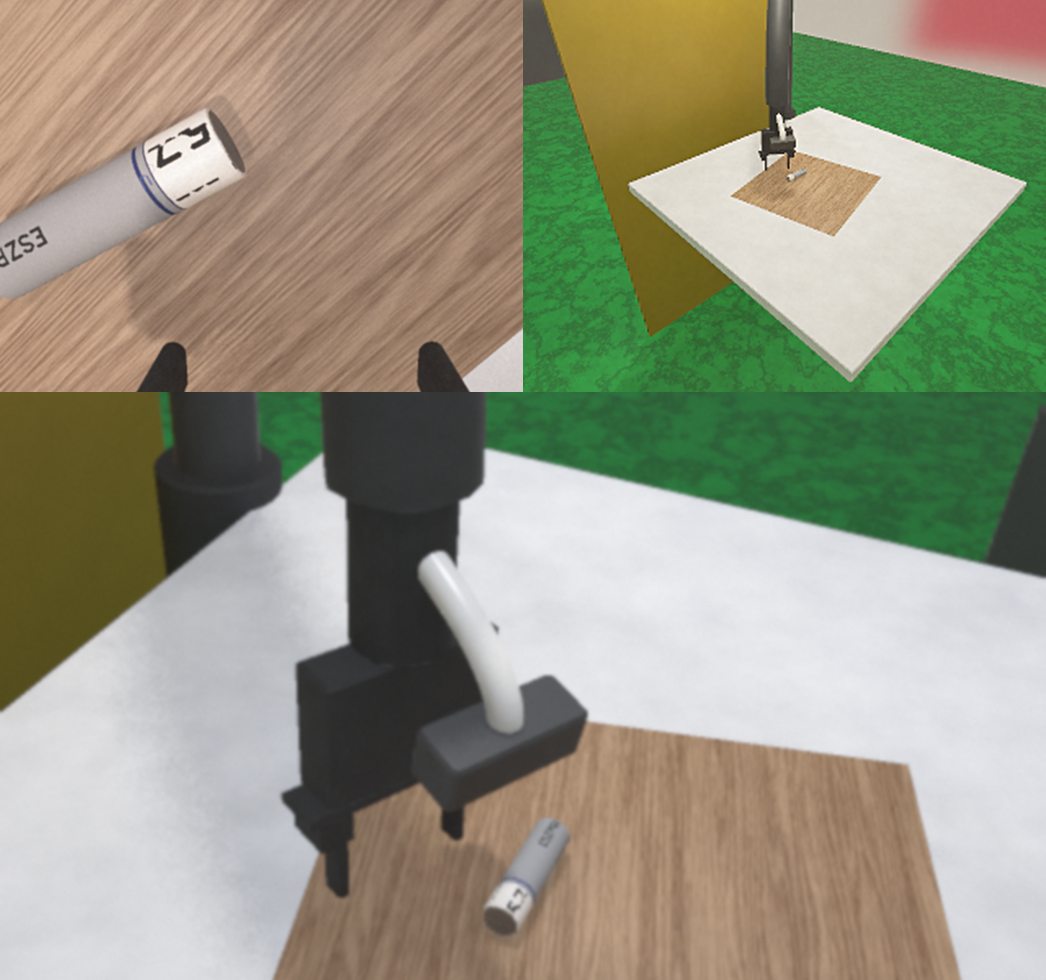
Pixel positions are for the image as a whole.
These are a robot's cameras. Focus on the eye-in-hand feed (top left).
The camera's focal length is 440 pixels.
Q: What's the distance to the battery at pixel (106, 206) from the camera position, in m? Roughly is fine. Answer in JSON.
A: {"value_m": 0.10}
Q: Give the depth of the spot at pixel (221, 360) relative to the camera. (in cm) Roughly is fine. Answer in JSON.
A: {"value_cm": 12}
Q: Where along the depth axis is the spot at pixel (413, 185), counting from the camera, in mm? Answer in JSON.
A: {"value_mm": 111}
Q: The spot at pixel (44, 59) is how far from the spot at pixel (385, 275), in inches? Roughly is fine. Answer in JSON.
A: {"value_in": 4}
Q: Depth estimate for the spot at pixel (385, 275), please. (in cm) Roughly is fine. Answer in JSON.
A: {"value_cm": 12}
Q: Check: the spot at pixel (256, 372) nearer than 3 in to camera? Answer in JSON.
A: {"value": false}
